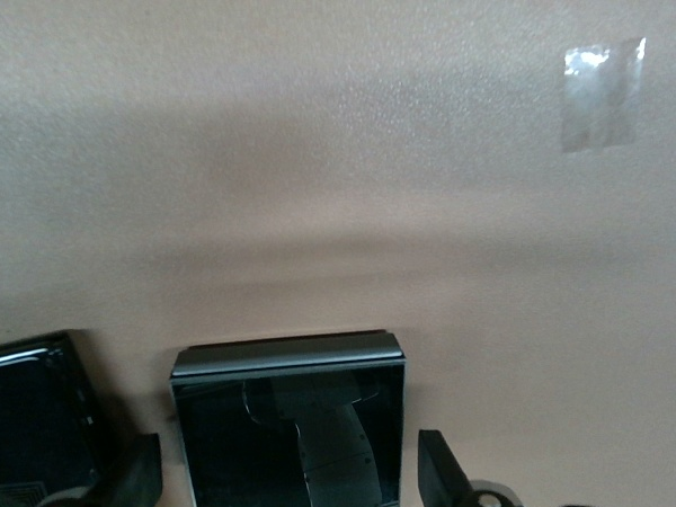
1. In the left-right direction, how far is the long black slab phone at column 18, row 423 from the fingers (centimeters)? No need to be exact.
left by 8 cm
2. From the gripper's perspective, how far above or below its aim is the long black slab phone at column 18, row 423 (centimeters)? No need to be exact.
up by 2 cm
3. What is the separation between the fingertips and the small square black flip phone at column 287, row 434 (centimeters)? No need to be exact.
about 3 cm
